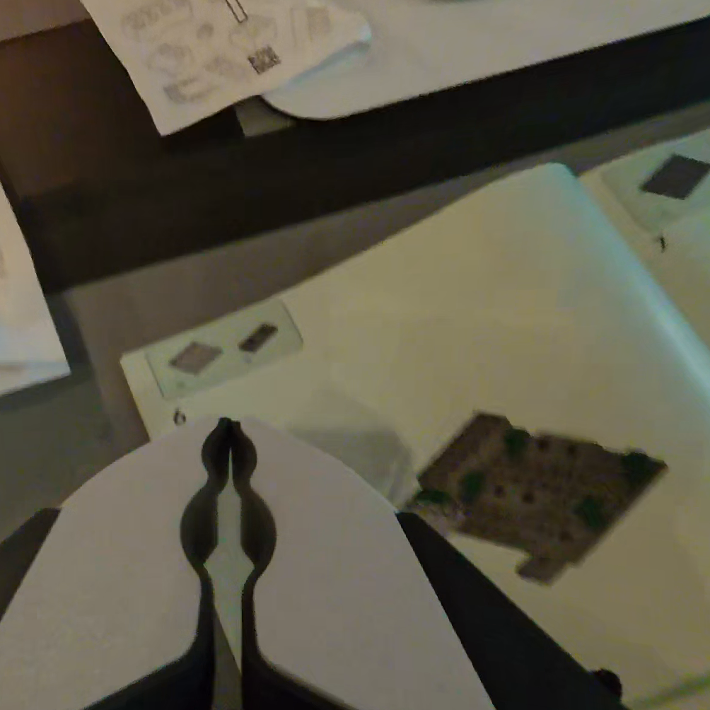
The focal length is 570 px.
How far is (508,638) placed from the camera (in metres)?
0.07

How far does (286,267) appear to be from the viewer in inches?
9.04

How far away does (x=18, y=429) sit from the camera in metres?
0.18

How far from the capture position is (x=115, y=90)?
0.26 m

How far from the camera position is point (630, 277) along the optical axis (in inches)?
9.12

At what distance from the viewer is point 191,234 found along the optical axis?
0.23 m

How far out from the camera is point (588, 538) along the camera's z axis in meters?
0.19

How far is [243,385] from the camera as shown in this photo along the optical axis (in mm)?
202
